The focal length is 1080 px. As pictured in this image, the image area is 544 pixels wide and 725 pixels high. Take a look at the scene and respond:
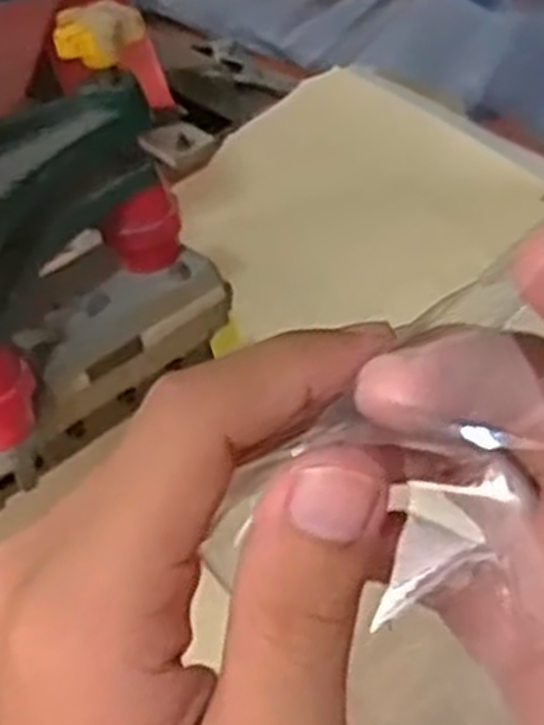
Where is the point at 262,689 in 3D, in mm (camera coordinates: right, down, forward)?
(-1, 50, 171)

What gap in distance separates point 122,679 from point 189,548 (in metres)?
0.022

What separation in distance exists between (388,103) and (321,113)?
0.054 meters

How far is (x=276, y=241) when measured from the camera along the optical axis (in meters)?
0.766

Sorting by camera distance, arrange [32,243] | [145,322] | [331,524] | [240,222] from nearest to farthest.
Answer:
[331,524], [32,243], [145,322], [240,222]

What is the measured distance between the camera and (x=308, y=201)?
779 millimetres

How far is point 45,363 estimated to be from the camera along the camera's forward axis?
486 mm

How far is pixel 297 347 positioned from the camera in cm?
18.6

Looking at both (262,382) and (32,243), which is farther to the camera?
(32,243)

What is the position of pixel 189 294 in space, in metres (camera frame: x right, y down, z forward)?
(-0.040, -0.033, 0.527)

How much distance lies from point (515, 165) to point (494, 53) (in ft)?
0.491

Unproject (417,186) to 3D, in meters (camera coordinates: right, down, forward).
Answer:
(0.107, -0.130, 0.784)

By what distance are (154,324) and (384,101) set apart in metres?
0.387

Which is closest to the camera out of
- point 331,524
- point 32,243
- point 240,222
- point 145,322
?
point 331,524

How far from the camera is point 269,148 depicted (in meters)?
0.801

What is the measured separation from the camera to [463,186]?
77.8 cm

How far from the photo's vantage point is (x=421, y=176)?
2.581ft

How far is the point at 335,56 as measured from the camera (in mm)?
914

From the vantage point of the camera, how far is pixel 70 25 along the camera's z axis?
450mm

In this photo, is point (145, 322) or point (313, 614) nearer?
point (313, 614)

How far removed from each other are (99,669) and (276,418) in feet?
0.156

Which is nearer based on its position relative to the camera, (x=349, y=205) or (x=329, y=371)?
(x=329, y=371)

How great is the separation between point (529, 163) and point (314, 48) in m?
0.257
